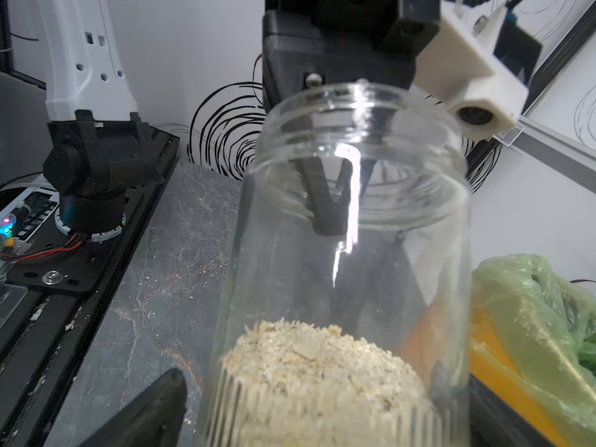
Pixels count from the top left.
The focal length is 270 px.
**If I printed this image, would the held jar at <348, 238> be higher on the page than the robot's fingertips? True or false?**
true

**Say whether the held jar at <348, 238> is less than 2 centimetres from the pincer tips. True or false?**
false

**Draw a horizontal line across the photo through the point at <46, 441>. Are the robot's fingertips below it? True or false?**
false

